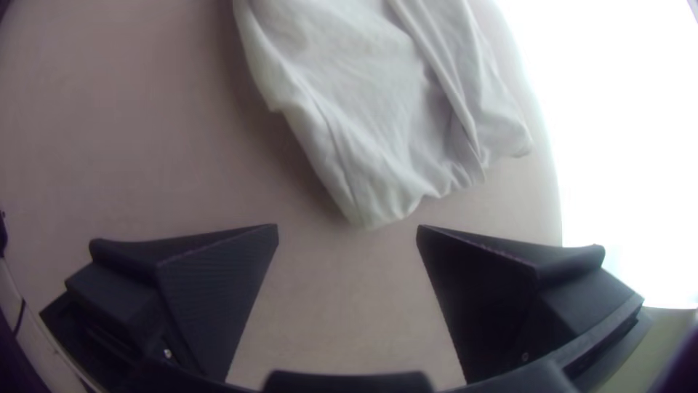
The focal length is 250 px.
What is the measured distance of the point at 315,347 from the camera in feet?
0.527

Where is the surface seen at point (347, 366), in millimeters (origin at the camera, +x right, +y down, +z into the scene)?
(-2, 178, 171)

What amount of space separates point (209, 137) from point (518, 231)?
376mm

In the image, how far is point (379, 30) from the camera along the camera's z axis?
16.4cm

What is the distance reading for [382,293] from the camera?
7.37 inches

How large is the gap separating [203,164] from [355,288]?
140 millimetres

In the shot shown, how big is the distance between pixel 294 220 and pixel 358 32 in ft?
0.441

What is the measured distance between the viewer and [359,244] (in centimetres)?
17.9

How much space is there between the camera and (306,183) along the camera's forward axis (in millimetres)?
163

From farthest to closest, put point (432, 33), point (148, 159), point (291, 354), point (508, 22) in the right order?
point (508, 22), point (432, 33), point (291, 354), point (148, 159)

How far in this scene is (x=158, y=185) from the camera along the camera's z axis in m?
0.122

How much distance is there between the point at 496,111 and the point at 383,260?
178 millimetres

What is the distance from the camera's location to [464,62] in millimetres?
201

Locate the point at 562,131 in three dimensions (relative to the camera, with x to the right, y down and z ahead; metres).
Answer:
(0.466, -0.078, 0.395)

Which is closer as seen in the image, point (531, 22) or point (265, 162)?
point (265, 162)

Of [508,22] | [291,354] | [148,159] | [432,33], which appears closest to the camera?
[148,159]

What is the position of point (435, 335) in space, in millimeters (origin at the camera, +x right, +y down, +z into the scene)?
(93, 184, 215)

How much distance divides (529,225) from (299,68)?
37.9 cm

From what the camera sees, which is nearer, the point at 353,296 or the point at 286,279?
the point at 286,279

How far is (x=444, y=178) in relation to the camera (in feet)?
0.653

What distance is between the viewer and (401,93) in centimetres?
17.3

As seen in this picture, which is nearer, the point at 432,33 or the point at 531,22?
the point at 432,33

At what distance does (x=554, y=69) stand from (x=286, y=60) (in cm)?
53.5
